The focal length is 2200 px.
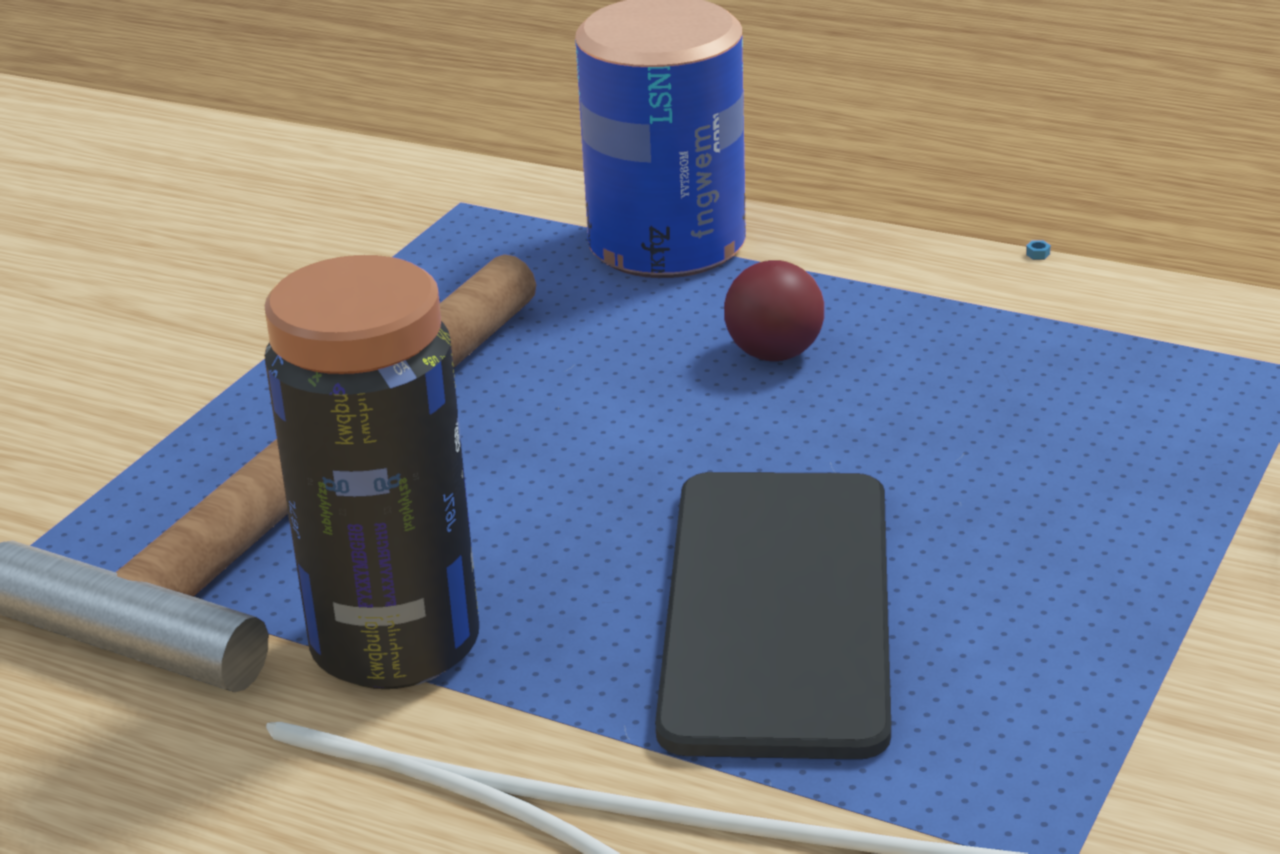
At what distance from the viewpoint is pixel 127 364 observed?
0.96 m

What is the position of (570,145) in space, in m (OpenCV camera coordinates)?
(-0.093, -0.376, 2.931)

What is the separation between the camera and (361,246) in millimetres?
1044

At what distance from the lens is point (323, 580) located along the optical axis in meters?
0.73

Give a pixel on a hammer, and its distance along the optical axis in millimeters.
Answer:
[208,542], 801 millimeters

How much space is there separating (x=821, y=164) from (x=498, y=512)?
2056mm

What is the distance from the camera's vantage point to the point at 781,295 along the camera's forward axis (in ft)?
2.98

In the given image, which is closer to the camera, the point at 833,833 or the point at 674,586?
the point at 833,833

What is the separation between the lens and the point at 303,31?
10.885ft

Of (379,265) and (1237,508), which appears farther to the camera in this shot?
(1237,508)

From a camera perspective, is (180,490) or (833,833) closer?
(833,833)

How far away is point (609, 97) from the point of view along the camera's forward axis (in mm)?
959

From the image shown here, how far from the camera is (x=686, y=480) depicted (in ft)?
2.78

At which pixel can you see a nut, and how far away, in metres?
[1038, 250], 1.001 metres

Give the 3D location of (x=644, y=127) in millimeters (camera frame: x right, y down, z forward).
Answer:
(2, -131, 960)

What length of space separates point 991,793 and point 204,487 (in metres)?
0.34

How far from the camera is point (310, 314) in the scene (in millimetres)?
691

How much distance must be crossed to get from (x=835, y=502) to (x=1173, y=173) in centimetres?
207.5

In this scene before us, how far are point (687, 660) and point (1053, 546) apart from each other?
0.506 feet
